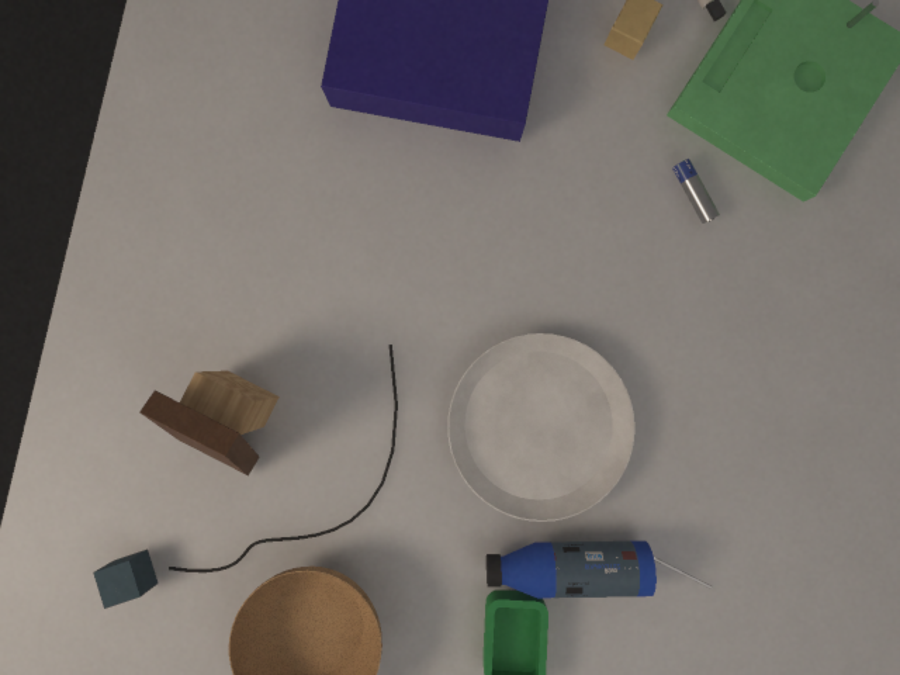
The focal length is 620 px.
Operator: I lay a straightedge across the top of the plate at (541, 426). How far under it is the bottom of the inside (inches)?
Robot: 0.7 inches
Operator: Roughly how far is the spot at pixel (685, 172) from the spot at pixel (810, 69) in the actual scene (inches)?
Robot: 6.5 inches
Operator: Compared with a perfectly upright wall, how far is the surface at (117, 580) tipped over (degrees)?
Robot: 90°
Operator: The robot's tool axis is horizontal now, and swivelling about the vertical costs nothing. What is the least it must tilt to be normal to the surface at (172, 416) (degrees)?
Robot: 71°
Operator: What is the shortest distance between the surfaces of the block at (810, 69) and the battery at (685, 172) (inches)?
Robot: 1.2 inches
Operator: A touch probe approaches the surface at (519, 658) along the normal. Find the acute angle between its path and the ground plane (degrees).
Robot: 90°
